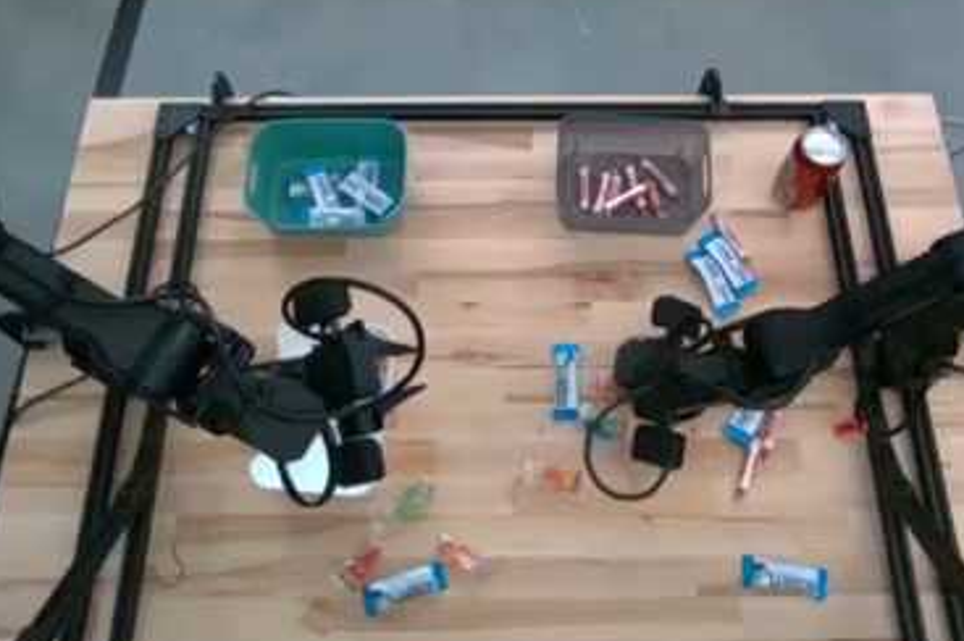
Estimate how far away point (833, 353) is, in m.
0.762
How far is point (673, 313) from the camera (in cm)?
93.6
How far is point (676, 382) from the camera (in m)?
0.781
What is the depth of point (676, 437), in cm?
89.6
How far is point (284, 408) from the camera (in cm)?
63.4
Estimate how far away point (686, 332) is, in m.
0.941
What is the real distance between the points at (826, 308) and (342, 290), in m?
0.439
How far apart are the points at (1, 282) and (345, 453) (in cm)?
31.1
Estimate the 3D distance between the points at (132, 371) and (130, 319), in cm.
4.2
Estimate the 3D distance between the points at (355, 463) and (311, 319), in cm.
14.1
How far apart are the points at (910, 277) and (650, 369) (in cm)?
24.4
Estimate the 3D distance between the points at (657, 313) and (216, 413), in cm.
49.0
